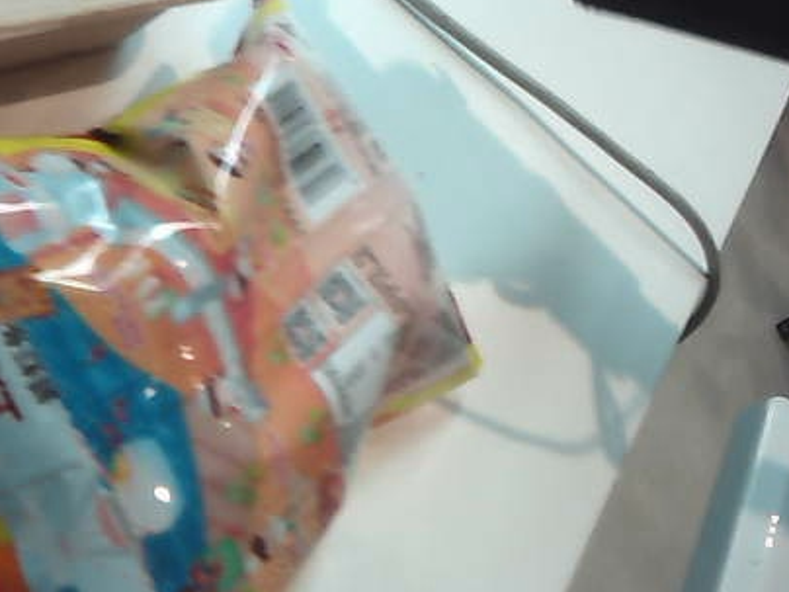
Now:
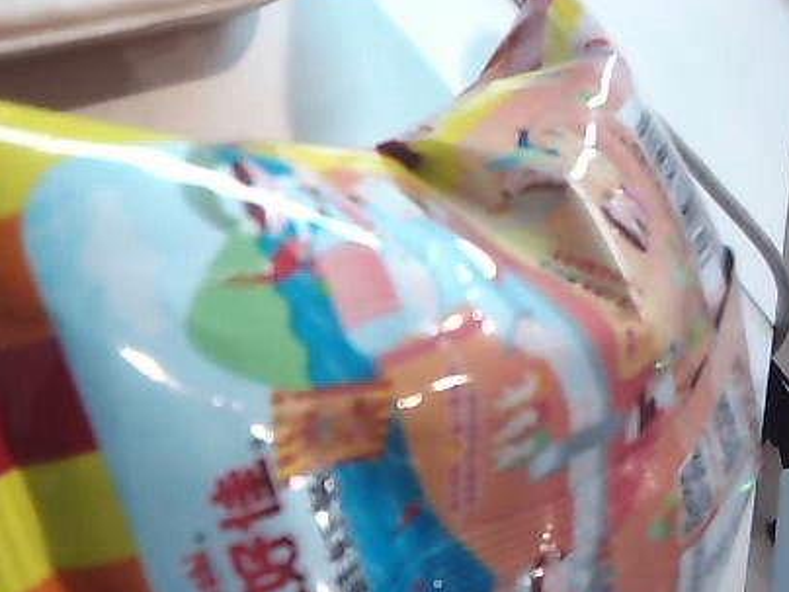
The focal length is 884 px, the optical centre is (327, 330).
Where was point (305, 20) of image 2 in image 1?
[184, 38]
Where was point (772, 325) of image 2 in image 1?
[705, 274]
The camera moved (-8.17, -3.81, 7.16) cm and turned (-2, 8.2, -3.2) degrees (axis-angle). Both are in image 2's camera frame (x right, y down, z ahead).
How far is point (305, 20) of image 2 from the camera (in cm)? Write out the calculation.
Match in image 1: (184, 38)
Lens distortion: small
Corrected for the turn = (184, 38) rotated by (2, -8.2, 3.2) degrees = (66, -19)
Disparity in x = 66 - 305 = -239 px
Pixels from centre = 66 - 327 = -261 px
Depth = (focal length * move right - pixels from centre * move ahead) / disparity = (884 * (-8.17) - (-261) * 7.16) / (-239) = (-7222.28 - (-1868.76)) / (-239) = -5353.52 / (-239) = 22.4 cm
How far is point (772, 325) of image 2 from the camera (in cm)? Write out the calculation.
Match in image 1: (705, 274)
Lens distortion: small
Corrected for the turn = (705, 274) rotated by (2, -8.2, 3.2) degrees = (567, 263)
Disparity in x = 567 - 772 = -205 px
Pixels from centre = 567 - 327 = 240 px
Depth = (focal length * move right - pixels from centre * move ahead) / disparity = (884 * (-8.17) - 240 * 7.16) / (-205) = (-7222.28 - 1718.4) / (-205) = -8940.68 / (-205) = 43.6 cm
